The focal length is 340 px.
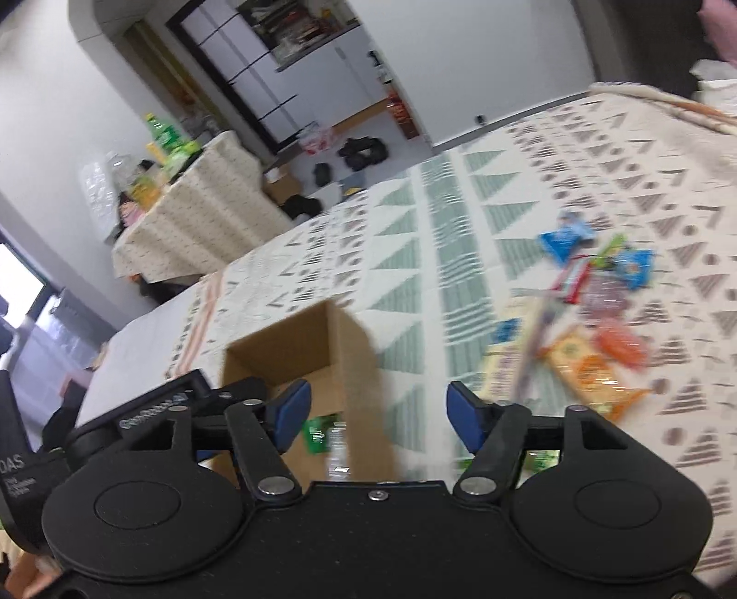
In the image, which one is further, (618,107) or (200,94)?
(200,94)

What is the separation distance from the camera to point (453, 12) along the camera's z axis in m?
0.986

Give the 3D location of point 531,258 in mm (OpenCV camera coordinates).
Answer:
(174, -51, 358)

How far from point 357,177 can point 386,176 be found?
23.0 centimetres

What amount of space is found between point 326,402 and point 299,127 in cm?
317.7

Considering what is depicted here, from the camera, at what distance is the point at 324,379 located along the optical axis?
393 mm

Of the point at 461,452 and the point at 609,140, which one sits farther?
the point at 609,140

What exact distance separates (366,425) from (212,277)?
70.5 cm

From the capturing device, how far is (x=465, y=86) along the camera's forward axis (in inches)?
49.03

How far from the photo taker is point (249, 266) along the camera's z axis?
0.740 metres

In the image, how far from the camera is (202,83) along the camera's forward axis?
245.0cm

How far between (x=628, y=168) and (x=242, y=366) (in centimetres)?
55.6

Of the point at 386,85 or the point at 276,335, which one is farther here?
the point at 386,85

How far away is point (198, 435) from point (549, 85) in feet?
5.631

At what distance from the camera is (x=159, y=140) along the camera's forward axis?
0.867m

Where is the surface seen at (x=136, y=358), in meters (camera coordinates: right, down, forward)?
(-0.711, 0.160, 0.827)

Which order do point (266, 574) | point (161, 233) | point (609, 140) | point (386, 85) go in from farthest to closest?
point (386, 85)
point (161, 233)
point (609, 140)
point (266, 574)

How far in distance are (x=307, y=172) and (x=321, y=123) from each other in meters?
0.538

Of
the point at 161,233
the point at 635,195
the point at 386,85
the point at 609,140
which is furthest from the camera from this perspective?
the point at 386,85

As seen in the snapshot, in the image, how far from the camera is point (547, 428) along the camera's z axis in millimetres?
80

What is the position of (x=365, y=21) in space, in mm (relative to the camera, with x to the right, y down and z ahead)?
(-47, -1130, 1035)

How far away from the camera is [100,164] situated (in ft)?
4.213

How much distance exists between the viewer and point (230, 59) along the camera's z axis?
2.335 m
